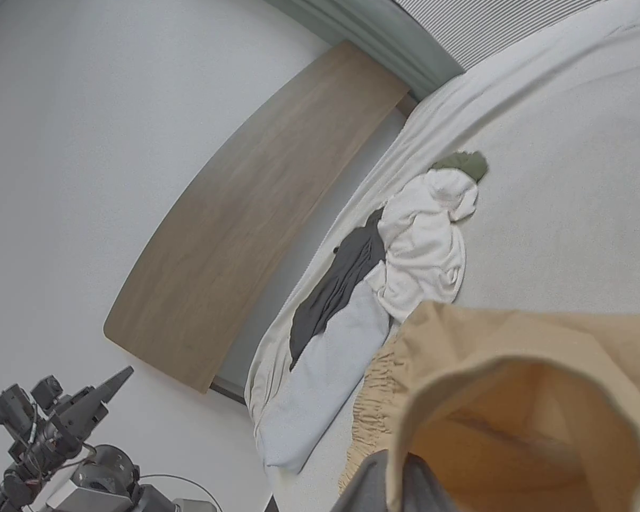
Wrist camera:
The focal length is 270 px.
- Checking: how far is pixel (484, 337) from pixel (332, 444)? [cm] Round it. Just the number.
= 25
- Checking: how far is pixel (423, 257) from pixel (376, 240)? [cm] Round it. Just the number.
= 13
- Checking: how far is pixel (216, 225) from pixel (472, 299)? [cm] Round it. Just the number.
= 84
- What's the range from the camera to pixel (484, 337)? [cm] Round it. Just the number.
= 16
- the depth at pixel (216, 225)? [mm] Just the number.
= 914
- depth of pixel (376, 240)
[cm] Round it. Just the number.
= 44
